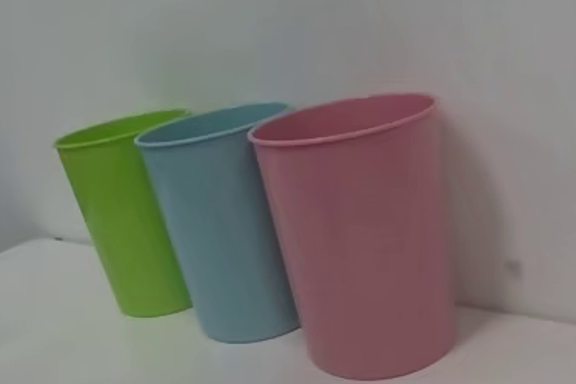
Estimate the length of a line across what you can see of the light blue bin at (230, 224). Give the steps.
Physical span ≈ 25.7 cm
Edge pixels: (213, 111), (220, 341)
Span in pixels = √((220 − 213)² + (341 − 111)²) = 230 px
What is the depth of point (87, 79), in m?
0.856
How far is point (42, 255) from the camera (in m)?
1.056
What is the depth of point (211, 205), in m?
0.573
